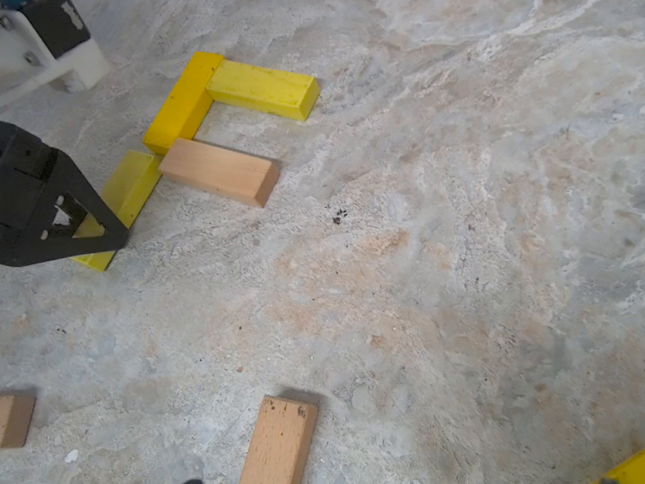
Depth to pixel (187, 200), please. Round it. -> 0.33 metres.
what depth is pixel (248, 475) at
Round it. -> 0.22 metres.
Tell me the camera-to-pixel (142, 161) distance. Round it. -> 0.35 metres.
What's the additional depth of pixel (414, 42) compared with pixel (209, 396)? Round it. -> 0.06 metres.
